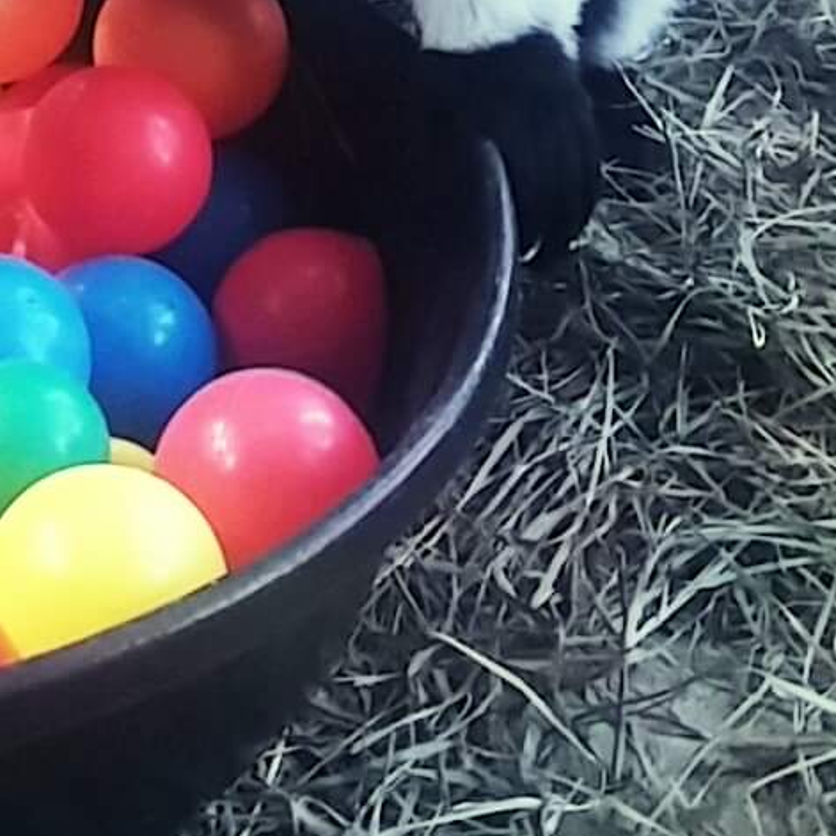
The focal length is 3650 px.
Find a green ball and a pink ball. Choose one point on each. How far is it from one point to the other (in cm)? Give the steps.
Green ball: at (9, 437), depth ≈ 112.4 cm
Pink ball: at (267, 457), depth ≈ 110.4 cm
Difference across the image ≈ 7.7 cm
Depth difference = 112.4 − 110.4 = 2.0 cm
Straight-line distance = √(difference across the image² + depth difference²) = √(7.7² + 2.0²) = 8.0 cm
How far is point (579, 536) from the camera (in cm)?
122.1
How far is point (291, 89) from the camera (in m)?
1.308
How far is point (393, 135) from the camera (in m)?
1.250
